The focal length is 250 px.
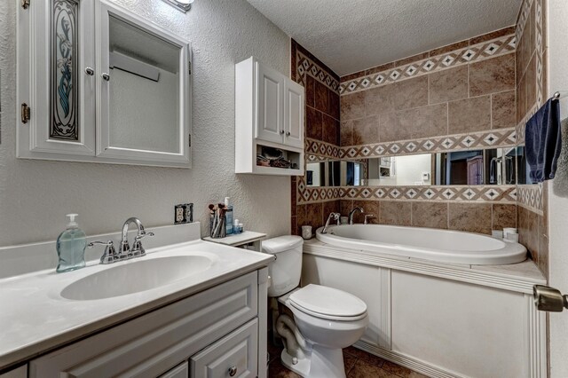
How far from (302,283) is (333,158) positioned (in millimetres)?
1405

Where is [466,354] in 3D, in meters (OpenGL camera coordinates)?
(1.08, -0.98, -1.50)

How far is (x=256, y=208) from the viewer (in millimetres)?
1909

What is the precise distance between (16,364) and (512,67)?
3196 millimetres

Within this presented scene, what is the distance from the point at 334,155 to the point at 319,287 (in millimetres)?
1579

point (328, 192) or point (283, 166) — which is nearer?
point (283, 166)

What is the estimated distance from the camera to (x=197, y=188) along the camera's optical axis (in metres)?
1.50

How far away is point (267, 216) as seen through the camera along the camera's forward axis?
2002mm

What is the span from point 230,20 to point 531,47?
6.24ft

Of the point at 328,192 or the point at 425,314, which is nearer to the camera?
the point at 425,314

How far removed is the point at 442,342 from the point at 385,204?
1.36 metres

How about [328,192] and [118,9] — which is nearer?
[118,9]

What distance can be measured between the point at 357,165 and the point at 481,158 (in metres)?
1.11

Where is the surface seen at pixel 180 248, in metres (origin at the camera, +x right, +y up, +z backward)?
(-0.52, -0.30, -1.28)

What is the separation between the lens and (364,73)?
9.35ft

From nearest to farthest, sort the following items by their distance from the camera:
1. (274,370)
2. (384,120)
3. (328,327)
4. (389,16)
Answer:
(328,327) < (274,370) < (389,16) < (384,120)

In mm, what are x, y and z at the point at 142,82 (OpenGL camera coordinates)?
(-692, 523, -1247)

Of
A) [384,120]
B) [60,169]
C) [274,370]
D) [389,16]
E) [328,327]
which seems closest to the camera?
[60,169]

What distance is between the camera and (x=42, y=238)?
0.97m

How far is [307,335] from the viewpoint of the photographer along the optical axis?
4.96ft

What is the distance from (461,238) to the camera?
2.21 m

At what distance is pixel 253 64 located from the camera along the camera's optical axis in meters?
1.66

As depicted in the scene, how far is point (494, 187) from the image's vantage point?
7.06ft
